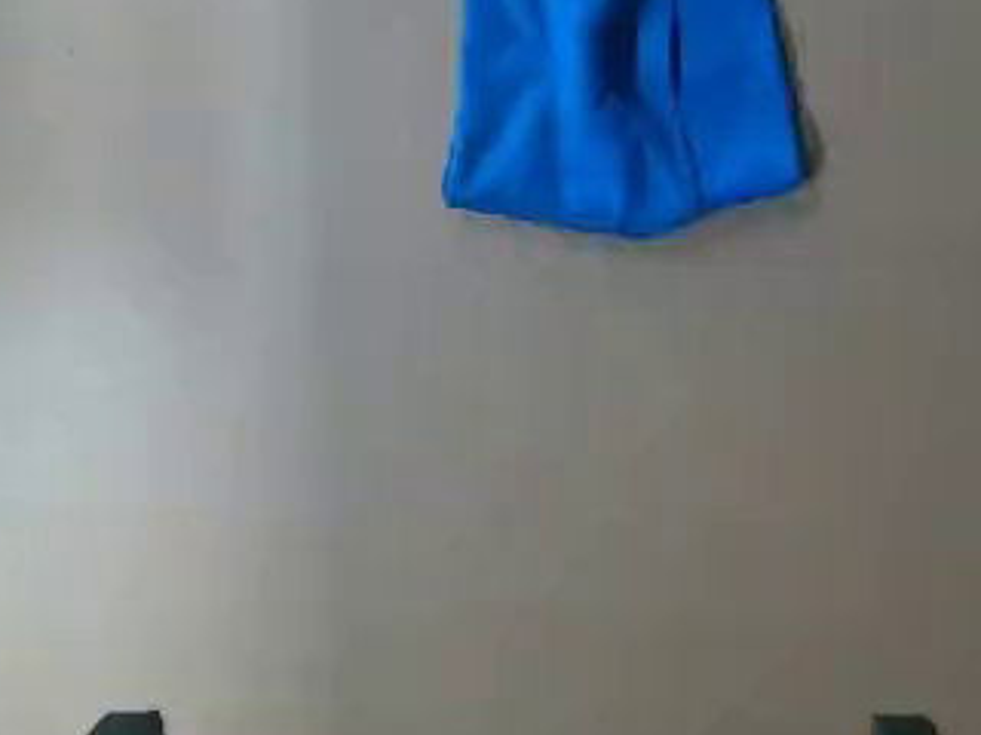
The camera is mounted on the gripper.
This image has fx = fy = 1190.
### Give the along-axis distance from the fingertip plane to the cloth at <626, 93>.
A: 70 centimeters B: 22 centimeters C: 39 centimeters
C

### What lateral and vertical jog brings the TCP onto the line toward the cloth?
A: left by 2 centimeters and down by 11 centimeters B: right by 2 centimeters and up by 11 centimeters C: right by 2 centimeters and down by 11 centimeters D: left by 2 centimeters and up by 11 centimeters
B

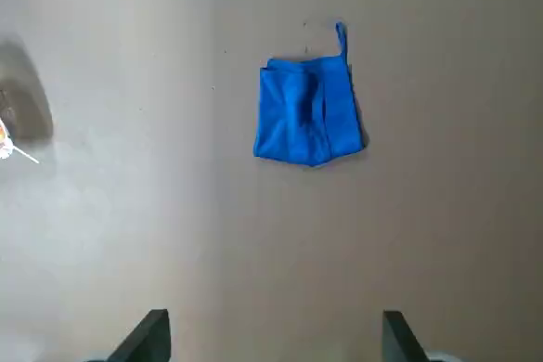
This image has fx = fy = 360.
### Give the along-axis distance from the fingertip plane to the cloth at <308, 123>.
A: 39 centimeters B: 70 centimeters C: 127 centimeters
A

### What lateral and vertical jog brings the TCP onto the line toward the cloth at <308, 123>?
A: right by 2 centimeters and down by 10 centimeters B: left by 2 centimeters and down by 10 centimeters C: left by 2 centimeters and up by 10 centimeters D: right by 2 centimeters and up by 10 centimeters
D

